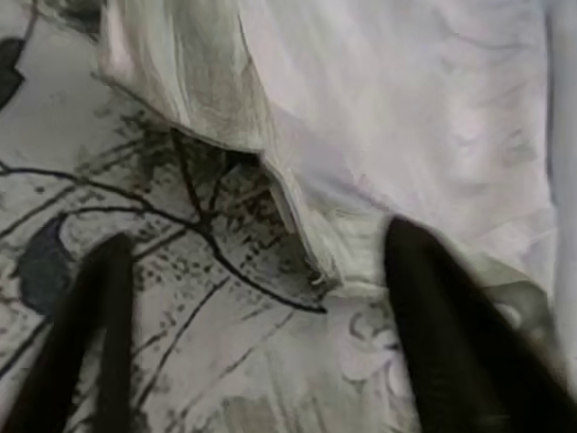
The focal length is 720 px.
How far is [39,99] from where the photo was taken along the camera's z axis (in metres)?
0.191

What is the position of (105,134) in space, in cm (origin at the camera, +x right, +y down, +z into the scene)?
(-5.1, -2.2, 19.7)

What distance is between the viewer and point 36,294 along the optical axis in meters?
0.176

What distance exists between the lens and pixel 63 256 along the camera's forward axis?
183 mm

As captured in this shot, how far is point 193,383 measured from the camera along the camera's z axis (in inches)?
7.16

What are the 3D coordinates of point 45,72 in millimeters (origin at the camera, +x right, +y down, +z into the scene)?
(-66, -39, 191)

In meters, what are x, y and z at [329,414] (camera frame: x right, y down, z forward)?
(0.011, 0.052, 0.188)

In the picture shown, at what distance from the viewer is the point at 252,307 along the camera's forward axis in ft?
0.639

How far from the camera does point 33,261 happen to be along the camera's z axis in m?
0.179

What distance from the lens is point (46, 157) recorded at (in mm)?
190

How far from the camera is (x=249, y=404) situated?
0.183 metres

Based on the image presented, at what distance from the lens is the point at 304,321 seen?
0.196m
